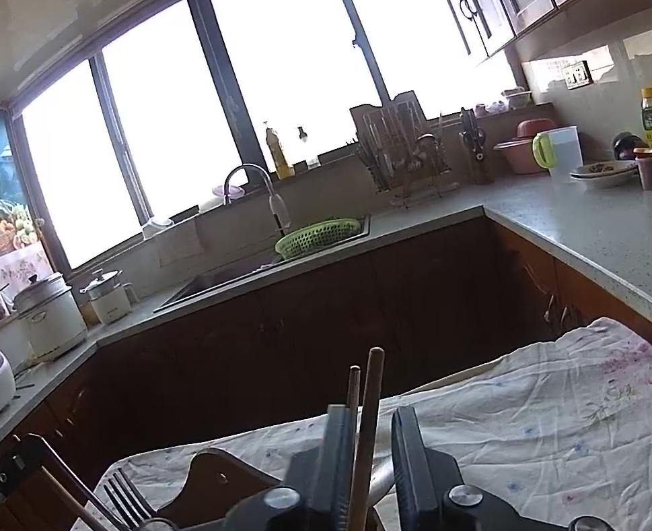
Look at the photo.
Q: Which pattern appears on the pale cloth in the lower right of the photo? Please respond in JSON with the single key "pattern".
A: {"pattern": "floral"}
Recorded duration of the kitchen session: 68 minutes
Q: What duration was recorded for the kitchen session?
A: 68 minutes
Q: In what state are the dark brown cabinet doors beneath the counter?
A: Shut
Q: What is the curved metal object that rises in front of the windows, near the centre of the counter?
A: It is a kitchen tap.
Q: What distance is there between the spot at pixel (300, 410) and the fork located at (124, 498)? Reply in plain English.
A: Just about 1.21 m.
